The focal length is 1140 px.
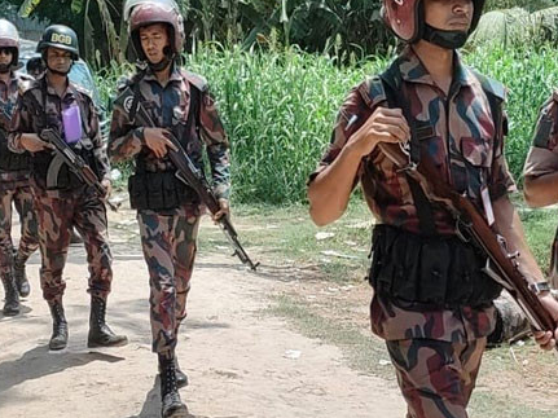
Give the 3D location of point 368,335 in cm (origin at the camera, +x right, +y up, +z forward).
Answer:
(63, -89, 809)

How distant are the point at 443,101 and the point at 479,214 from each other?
1.13 ft

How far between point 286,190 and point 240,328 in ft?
21.2

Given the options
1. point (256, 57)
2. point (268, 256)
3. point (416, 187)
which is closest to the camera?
point (416, 187)

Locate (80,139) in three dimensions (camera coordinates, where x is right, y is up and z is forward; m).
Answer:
(-1.19, 0.42, 6.83)

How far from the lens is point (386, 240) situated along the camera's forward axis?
3.36 meters

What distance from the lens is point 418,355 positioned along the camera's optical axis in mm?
3296

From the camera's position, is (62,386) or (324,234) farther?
(324,234)

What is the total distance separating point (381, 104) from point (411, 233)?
1.26 feet

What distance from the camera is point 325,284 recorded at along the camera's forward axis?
10081 millimetres

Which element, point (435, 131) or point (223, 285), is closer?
point (435, 131)

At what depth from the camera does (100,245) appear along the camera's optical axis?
6745mm

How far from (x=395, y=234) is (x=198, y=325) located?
15.9 ft

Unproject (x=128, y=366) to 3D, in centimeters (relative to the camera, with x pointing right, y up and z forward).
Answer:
(-86, -90, 655)

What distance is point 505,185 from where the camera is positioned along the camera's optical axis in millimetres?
3502

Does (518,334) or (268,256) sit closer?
(518,334)

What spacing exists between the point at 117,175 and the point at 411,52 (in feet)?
20.6

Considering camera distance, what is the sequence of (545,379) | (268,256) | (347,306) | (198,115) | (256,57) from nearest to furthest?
(198,115)
(545,379)
(347,306)
(268,256)
(256,57)

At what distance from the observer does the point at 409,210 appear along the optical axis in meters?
3.30

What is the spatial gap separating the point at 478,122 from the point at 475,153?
96 mm

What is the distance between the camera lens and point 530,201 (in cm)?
422

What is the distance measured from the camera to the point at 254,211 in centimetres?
1392

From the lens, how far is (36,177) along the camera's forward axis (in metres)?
6.81
